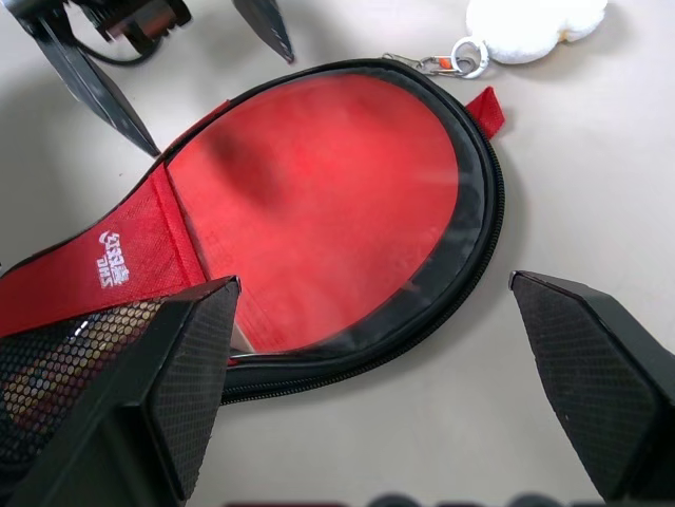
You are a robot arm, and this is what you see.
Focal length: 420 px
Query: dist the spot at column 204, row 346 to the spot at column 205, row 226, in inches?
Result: about 6 inches
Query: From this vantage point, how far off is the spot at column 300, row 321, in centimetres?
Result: about 19 centimetres
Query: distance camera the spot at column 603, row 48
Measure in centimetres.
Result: about 24 centimetres
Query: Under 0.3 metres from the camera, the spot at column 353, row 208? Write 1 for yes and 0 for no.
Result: 1
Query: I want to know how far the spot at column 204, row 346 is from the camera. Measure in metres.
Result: about 0.08 metres
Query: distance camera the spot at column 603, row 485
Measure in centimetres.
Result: about 7 centimetres
